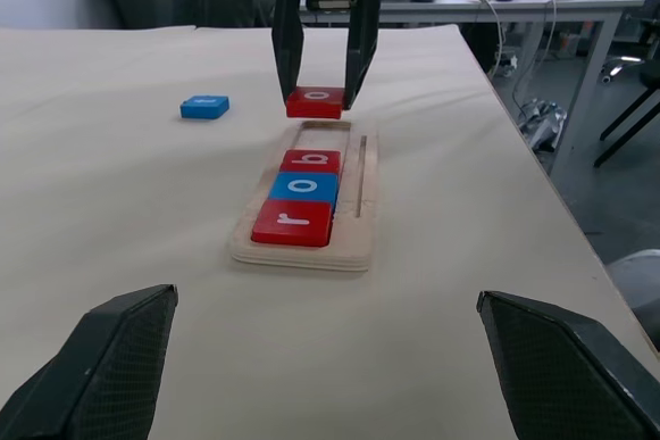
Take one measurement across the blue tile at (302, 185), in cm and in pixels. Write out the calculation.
Real size: about 2.9 cm
Edges: (276, 182), (336, 191)
Size in the image = sqrt((336 - 276)^2 + (191 - 182)^2) = 61 px
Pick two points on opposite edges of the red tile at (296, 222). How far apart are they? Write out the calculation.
Real size: about 3.0 cm
Edges: (256, 220), (329, 225)
Size in the image = sqrt((329 - 256)^2 + (225 - 220)^2) = 73 px
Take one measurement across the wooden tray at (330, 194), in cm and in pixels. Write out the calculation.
Real size: about 5.6 cm
Edges: (255, 189), (377, 198)
Size in the image = sqrt((377 - 255)^2 + (198 - 189)^2) = 122 px
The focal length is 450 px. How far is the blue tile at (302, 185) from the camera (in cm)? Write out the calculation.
Distance = focal length * real size / size in the image = 450 * 2.9 / 61 = 21.4 cm
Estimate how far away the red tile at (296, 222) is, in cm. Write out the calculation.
Distance = focal length * real size / size in the image = 450 * 3.0 / 73 = 18.5 cm
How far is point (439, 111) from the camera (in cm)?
32.0
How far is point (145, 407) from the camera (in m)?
0.078
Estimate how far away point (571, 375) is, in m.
0.069
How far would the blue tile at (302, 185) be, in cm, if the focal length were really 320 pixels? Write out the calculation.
Distance = focal length * real size / size in the image = 320 * 2.9 / 61 = 15.2 cm
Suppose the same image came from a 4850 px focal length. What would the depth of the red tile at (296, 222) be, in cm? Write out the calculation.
Distance = focal length * real size / size in the image = 4850 * 3.0 / 73 = 199.3 cm
